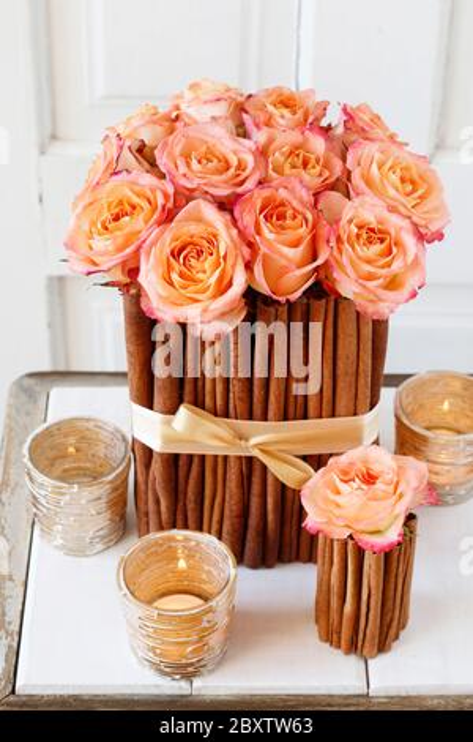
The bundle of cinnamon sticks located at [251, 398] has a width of 13 cm.
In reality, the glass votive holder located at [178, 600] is 6 cm wide.
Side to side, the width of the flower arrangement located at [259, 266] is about 18 cm.
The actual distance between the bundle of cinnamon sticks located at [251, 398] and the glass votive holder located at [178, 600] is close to 12 cm.
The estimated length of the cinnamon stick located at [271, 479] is 14 cm.
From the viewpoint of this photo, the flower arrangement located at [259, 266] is 92 cm away.
